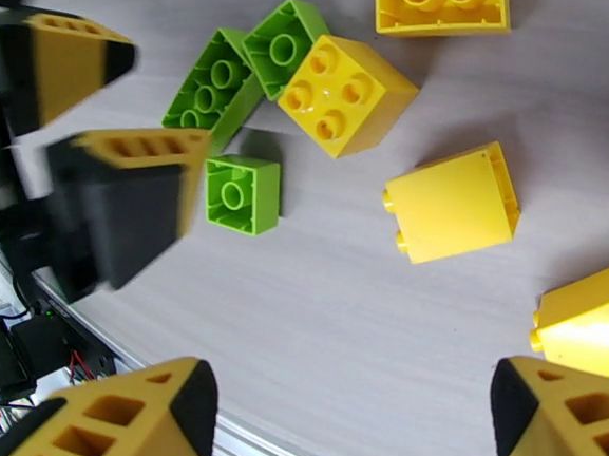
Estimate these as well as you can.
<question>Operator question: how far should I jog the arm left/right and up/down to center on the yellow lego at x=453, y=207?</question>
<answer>right 1.1 inches; up 0.2 inches</answer>
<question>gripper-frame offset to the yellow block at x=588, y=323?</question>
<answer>right 3.0 inches; down 1.0 inches; forward 1.4 inches</answer>
